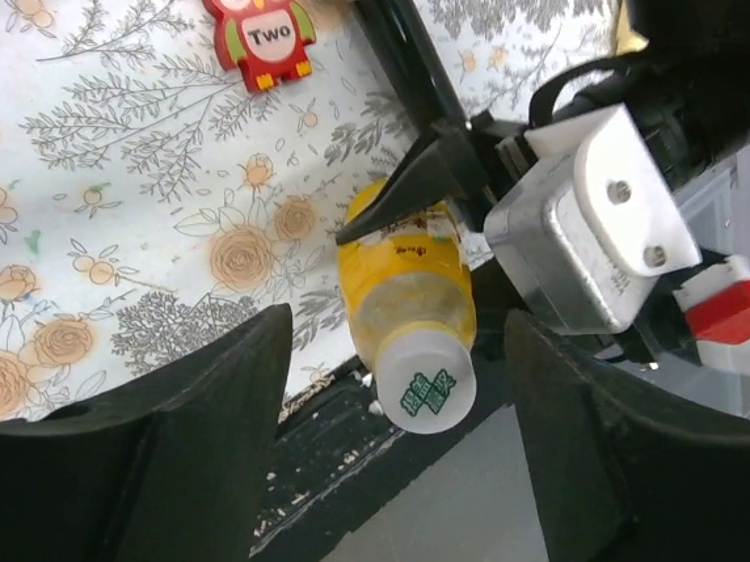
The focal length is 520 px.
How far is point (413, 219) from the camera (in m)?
0.241
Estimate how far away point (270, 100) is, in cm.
31.1
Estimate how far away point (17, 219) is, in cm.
25.7
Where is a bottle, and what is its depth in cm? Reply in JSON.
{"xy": [405, 277], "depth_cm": 19.4}
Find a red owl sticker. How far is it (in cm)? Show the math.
Position in the image: (262, 28)
Edges: (215, 31), (296, 4)
Size in pixels = sqrt((296 - 215)^2 + (31 - 4)^2) = 85 px
Actual size: about 4.8 cm
Distance = focal length * actual size / size in pixels = 520 * 4.8 / 85 = 29.4 cm
